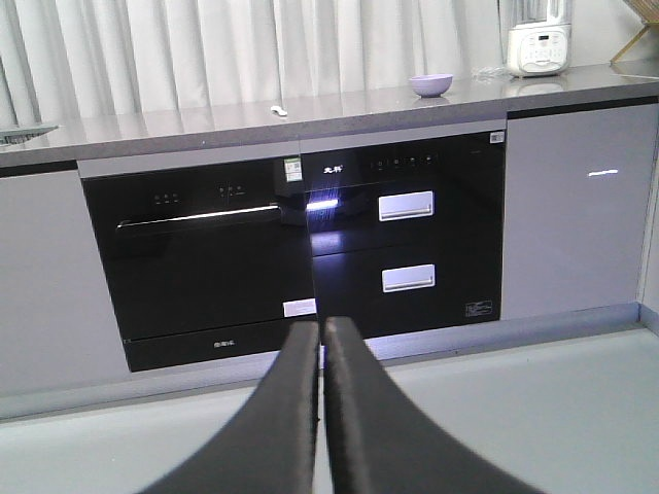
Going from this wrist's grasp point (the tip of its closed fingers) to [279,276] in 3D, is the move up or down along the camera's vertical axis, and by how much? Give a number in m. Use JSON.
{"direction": "down", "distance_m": 0.123}

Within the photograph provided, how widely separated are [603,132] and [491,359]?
2.517ft

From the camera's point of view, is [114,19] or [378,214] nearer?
[378,214]

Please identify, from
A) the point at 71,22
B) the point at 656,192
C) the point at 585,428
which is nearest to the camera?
the point at 585,428

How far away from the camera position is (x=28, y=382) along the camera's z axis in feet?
5.07

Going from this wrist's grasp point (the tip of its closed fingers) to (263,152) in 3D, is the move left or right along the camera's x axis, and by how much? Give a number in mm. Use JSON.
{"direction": "left", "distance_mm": 148}

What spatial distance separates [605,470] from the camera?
119.8cm

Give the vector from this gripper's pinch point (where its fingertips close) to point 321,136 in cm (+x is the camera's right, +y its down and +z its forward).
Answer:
(1.3, -27.3, 127.1)

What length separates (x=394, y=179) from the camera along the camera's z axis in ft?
4.80

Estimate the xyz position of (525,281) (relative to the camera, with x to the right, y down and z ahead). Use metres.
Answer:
(0.664, 0.179, 1.630)

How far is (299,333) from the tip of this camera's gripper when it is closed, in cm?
0.8

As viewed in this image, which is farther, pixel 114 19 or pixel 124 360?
pixel 114 19

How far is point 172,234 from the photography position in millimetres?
1433

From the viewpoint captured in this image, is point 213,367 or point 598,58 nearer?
point 213,367

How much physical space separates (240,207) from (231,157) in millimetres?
143

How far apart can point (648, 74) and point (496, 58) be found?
56.4cm

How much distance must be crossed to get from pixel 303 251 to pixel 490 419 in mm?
690

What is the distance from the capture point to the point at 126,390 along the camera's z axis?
1.61 meters

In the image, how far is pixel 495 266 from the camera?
159.8 cm

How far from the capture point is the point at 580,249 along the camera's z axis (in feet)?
5.27

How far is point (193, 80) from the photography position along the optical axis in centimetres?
191.1

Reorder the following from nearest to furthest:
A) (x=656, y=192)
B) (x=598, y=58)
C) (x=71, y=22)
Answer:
(x=656, y=192)
(x=71, y=22)
(x=598, y=58)

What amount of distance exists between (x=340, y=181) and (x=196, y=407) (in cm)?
81.7

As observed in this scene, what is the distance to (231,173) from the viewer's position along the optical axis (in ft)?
4.61

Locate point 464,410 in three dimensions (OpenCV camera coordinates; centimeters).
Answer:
(41.5, 52.0, 144.1)

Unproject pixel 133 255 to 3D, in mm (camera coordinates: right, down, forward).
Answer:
(-518, 86, 1444)

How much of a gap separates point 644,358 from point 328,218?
3.499ft
